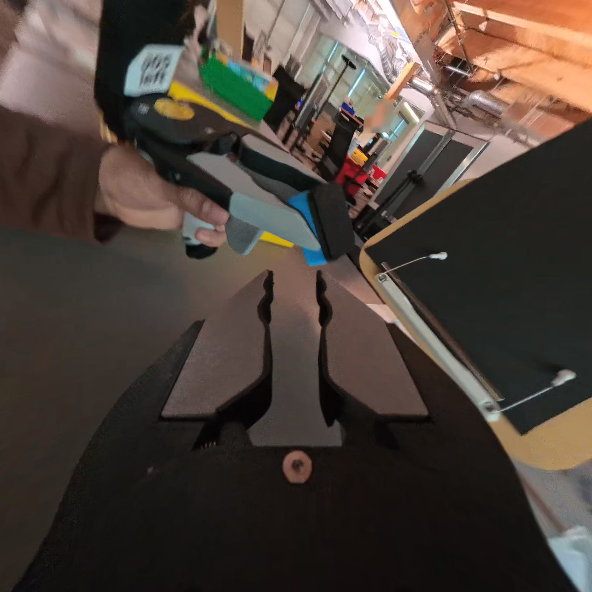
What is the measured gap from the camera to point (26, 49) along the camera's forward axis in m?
0.40

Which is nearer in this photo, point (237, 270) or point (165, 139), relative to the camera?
point (165, 139)

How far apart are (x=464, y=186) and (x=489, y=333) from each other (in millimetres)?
228

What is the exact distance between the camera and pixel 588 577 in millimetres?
157

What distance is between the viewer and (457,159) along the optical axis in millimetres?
721

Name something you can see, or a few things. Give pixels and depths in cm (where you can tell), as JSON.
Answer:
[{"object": "block", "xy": [304, 208], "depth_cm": 16.4}, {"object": "yellow bin", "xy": [275, 238]}]

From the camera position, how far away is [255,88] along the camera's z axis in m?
1.03

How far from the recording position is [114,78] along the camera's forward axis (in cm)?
15.7

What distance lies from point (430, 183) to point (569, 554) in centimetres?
83.5

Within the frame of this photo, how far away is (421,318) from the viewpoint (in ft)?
1.09

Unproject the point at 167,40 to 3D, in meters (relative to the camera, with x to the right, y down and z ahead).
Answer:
(-0.079, -0.158, 0.154)

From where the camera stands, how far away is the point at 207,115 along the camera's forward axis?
0.20m

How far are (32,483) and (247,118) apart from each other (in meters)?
1.26

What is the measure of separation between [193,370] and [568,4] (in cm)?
537.2

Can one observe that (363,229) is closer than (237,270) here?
No

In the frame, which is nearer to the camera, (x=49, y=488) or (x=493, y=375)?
(x=49, y=488)

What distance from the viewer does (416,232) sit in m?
0.38

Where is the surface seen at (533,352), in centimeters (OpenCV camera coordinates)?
(27.0, 6.4, 28.2)
